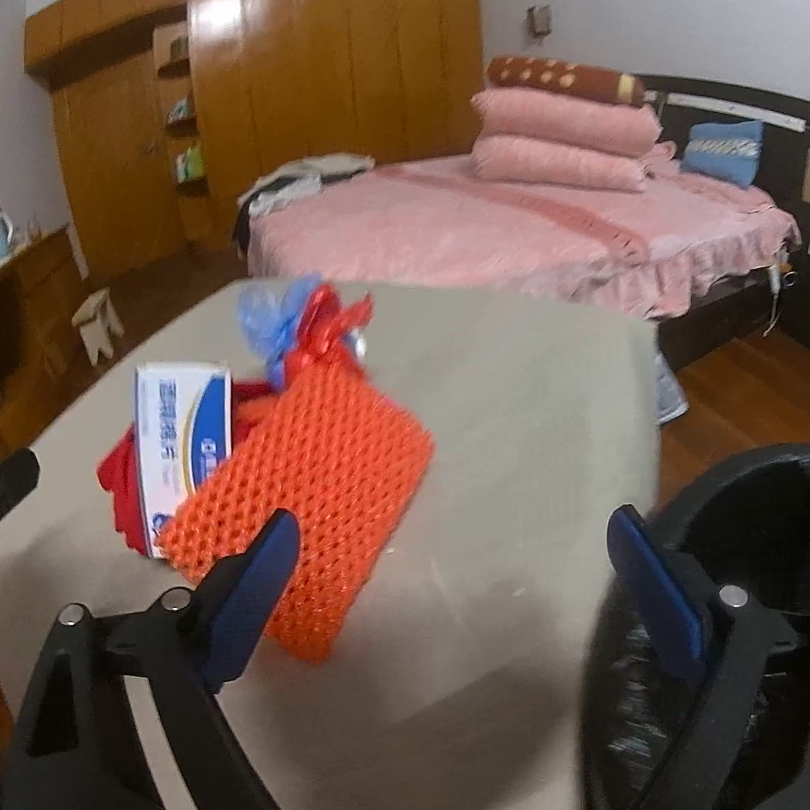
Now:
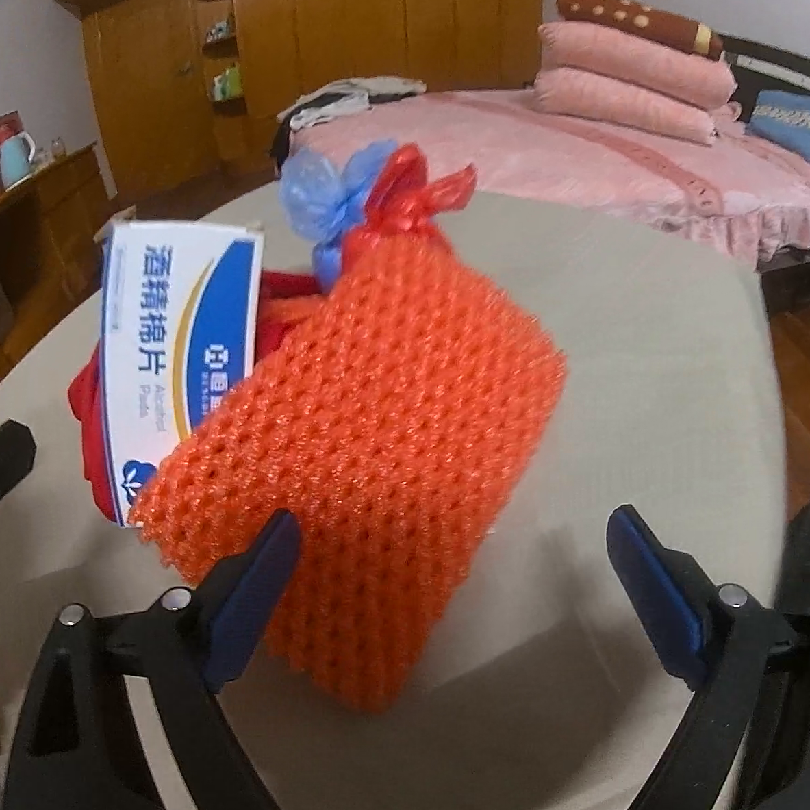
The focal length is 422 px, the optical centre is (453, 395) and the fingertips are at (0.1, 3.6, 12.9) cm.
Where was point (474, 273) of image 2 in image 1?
[367, 384]
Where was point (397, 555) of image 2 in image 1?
[326, 560]
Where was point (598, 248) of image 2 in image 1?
[496, 331]
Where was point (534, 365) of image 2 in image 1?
[408, 441]
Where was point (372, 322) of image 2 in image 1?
[302, 420]
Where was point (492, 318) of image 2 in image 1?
[378, 414]
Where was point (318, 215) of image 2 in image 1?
[266, 338]
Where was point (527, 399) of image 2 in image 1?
[403, 462]
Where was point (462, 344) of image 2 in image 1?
[358, 431]
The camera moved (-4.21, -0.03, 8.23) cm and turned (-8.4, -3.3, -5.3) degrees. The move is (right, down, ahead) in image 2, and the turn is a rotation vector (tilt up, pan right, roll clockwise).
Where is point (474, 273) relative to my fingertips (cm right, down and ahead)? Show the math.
Same point in image 1: (367, 384)
Lens distortion: small
With the camera's turn undone = (367, 384) rotated by (8.4, 3.3, 5.3) degrees = (395, 315)
Disparity in x = 395 - 474 = -79 px
Pixels from centre = 395 - 453 = -58 px
Depth = (focal length * move right - pixels from centre * move ahead) / disparity = (422 * (-4.21) - (-58) * 8.23) / (-79) = (-1776.62 - (-477.34)) / (-79) = -1299.28 / (-79) = 16.4 cm
Right of the camera = (x - centre x) * depth / focal length = (474 - 453) * 16.4 / 422 = 0.8 cm
Down from the camera = (y - centre y) * depth / focal length = (273 - 395) * 16.4 / 422 = -4.7 cm
From the fingertips = (right, down, depth) - fingertips = (0.8, -4.7, 16.4) - (0.1, 3.6, 12.9) = (0.7, -8.3, 3.5) cm
Between the fingers? no
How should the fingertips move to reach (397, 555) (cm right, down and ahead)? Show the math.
Same point in image 1: (326, 560)
Lens distortion: too large to triangulate
Depth ~ 11.5 cm
Right of the camera ~ -1.6 cm
Down from the camera ~ 4.6 cm
From the fingertips = (right, down, depth) - fingertips = (-1.6, 4.6, 11.5) - (0.1, 3.6, 12.9) = (-1.7, 1.0, -1.4) cm
Between the fingers? yes
